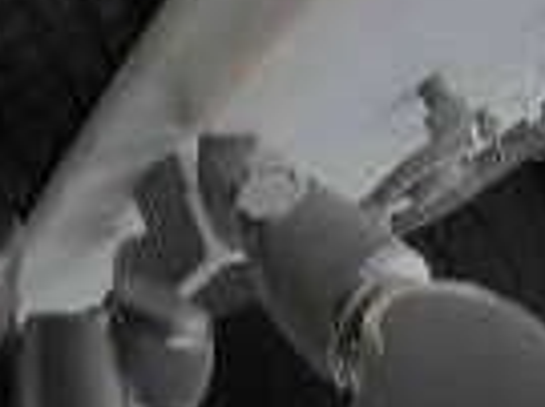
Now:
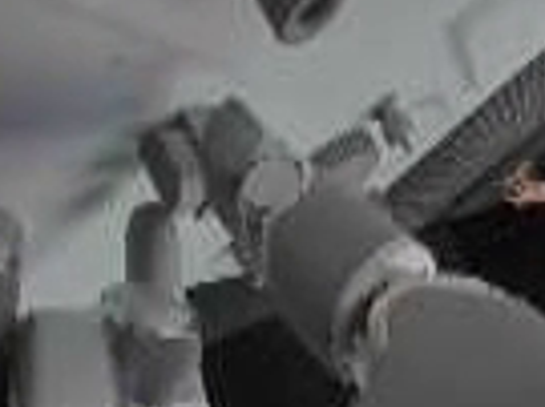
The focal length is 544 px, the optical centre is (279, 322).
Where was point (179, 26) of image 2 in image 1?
[372, 122]
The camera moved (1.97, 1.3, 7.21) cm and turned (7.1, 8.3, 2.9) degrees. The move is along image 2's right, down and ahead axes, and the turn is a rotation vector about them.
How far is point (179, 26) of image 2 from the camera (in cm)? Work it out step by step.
Same point in image 1: (372, 122)
Lens distortion: too large to triangulate
Estimated depth ~ 8.8 cm
